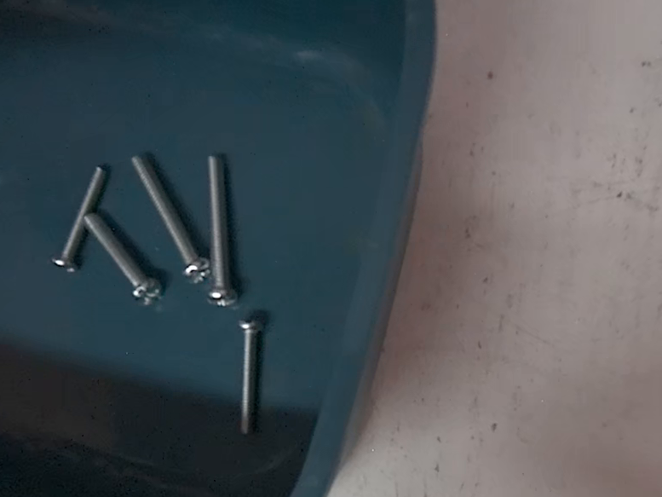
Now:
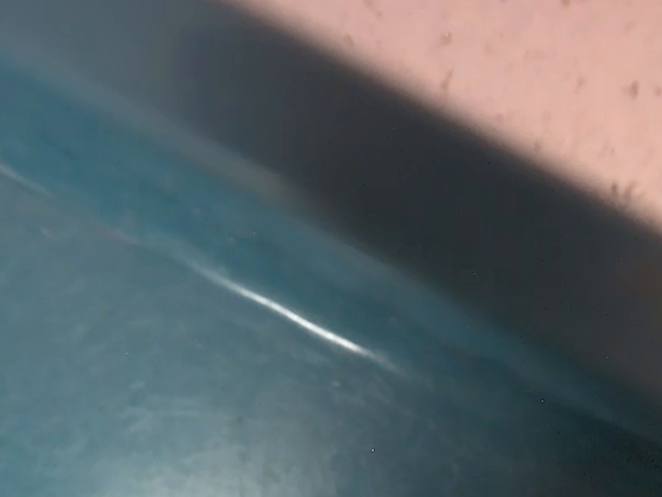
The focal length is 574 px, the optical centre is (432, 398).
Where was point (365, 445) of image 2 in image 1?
[196, 81]
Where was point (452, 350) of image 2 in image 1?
[227, 24]
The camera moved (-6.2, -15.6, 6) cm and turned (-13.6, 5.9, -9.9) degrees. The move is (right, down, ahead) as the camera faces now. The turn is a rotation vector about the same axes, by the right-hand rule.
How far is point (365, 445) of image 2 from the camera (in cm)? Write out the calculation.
Same point in image 1: (196, 81)
Lens distortion: small, but non-square pixels can throw off triangulation
Depth by eye ≈ 9.0 cm
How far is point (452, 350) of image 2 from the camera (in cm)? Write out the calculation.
Same point in image 1: (227, 24)
Lens distortion: small, but non-square pixels can throw off triangulation
Depth by eye ≈ 8.5 cm
